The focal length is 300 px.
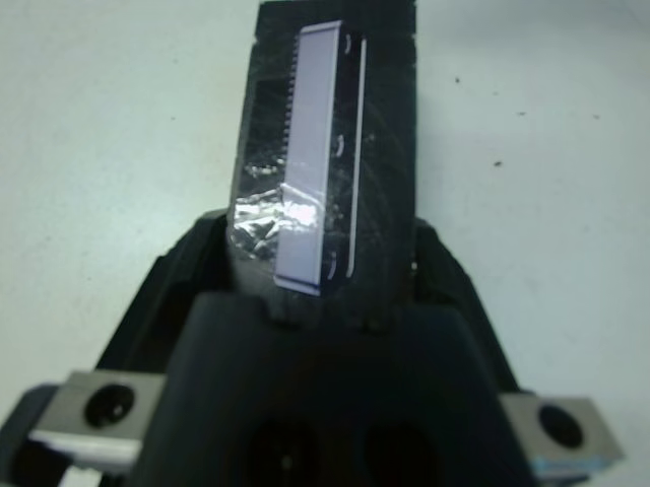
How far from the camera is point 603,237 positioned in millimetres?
141

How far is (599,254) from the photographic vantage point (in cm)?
14.0

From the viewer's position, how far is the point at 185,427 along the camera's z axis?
4.1 cm

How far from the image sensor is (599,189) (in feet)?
0.47

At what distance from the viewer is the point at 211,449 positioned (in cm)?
3.9

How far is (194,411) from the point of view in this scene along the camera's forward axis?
0.04 m

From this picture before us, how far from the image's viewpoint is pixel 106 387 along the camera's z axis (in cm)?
5.1

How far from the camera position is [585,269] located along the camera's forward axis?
139 mm

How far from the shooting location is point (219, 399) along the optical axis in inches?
1.74
